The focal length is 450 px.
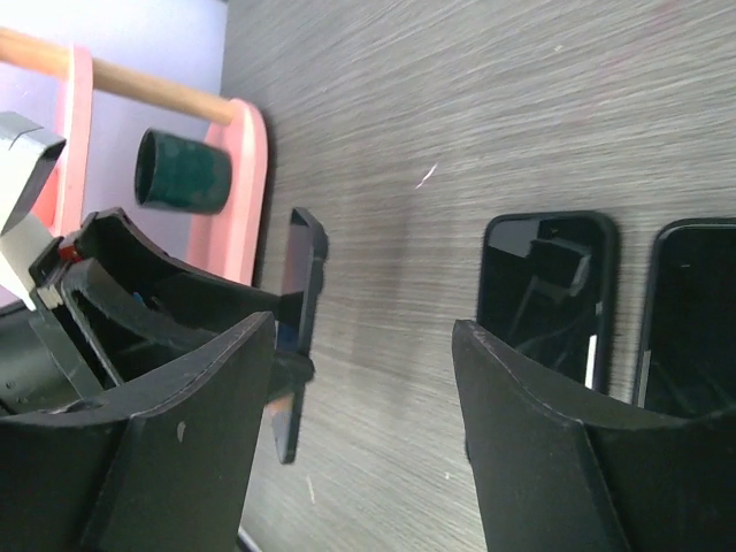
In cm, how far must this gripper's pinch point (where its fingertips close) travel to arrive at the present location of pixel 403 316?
18.0

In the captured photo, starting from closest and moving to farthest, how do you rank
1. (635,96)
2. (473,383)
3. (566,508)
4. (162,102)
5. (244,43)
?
(566,508) < (473,383) < (635,96) < (162,102) < (244,43)

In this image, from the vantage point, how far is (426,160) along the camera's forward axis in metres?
0.320

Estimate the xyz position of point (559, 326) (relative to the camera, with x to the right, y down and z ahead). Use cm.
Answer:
(9.6, 2.5, 22.6)

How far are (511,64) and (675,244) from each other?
0.484ft

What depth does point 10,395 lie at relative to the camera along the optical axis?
0.636ft

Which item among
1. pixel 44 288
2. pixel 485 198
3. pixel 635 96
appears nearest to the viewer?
pixel 44 288

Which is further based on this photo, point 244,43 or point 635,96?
point 244,43

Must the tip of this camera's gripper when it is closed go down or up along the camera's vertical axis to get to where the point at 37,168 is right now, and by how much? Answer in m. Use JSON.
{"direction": "up", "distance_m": 0.061}

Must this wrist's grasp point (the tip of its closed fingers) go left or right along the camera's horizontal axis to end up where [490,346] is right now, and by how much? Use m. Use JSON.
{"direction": "right", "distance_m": 0.033}

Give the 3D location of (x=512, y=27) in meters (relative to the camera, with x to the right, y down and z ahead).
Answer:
(0.087, -0.151, 0.272)

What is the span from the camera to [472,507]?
271 millimetres

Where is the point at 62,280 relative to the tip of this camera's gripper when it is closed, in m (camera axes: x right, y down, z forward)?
(-0.115, -0.016, 0.022)

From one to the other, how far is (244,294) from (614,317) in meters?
0.209

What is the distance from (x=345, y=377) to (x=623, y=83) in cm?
27.9

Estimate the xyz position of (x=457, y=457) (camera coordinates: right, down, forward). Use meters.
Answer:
(0.055, 0.114, 0.283)

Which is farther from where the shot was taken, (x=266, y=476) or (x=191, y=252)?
(x=191, y=252)

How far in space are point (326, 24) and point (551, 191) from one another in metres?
0.310

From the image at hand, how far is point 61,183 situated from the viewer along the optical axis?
377 mm

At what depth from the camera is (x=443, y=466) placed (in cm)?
29.0

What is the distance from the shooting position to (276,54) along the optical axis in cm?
51.6

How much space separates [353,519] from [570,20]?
14.66 inches

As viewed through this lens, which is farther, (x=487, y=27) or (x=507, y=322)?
(x=487, y=27)

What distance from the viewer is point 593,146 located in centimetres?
22.9

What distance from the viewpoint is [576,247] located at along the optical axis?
0.222 meters

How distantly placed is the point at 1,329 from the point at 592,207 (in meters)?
0.284

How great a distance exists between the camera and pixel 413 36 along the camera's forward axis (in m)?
0.339
